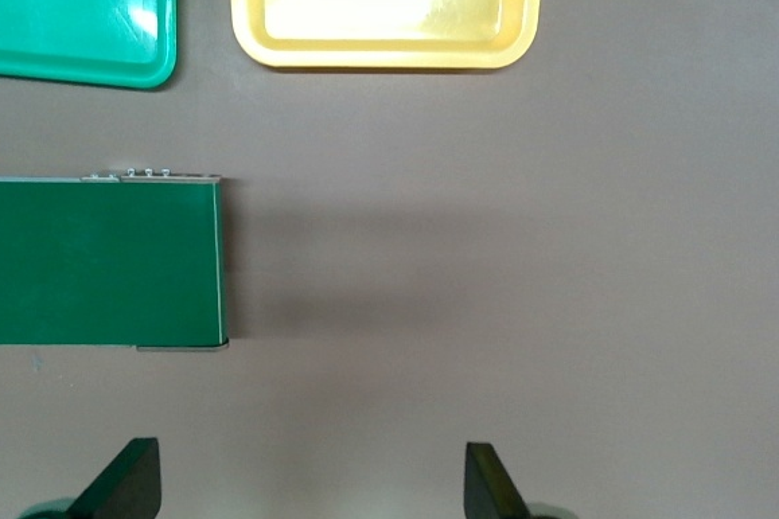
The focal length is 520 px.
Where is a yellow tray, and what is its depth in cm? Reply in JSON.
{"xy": [358, 4], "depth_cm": 46.4}
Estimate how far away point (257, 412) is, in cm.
57.7
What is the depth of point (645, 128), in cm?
50.5
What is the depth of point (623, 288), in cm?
55.2
